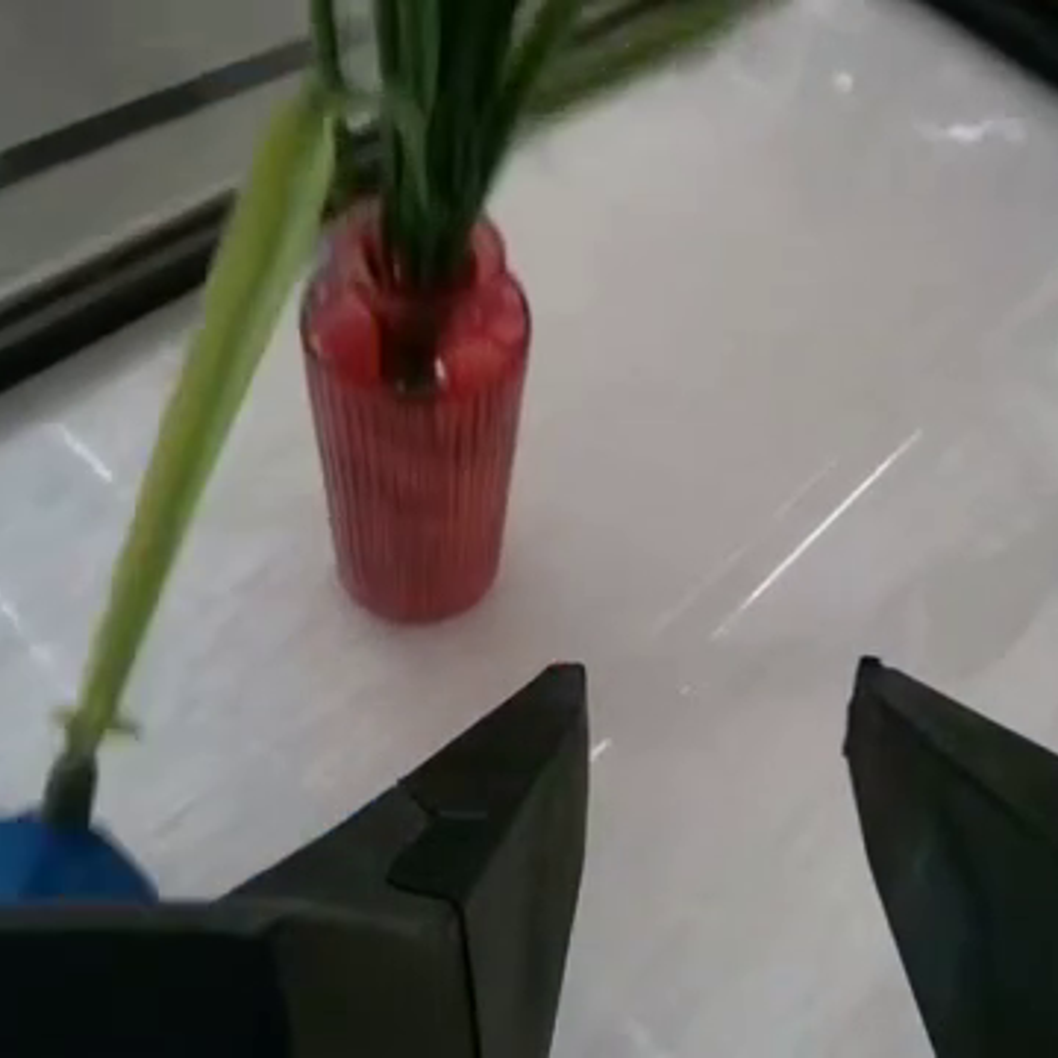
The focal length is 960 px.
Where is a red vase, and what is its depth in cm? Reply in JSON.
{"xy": [415, 439], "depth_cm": 21.5}
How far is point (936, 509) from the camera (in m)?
0.356
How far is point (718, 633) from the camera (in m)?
0.313
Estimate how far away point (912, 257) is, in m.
0.425
